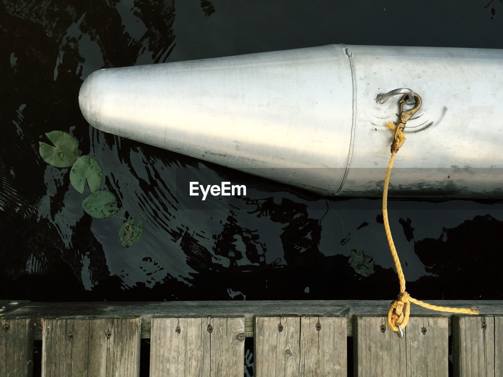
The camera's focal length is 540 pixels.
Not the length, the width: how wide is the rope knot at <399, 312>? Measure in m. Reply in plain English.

The span of the rope knot at <399, 312> from edge to edge is 0.034 m.

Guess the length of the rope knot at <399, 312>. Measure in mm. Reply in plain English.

The real-world length of the rope knot at <399, 312> comes to approximately 65 mm.

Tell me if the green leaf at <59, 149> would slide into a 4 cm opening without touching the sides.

No.

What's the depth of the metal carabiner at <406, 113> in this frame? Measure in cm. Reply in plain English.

The depth of the metal carabiner at <406, 113> is 90.3 cm.

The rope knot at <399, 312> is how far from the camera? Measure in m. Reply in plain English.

From the lens, the rope knot at <399, 312> is about 0.870 m away.

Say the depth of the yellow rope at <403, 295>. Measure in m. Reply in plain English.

The z-distance from the camera to the yellow rope at <403, 295> is 0.860 m.

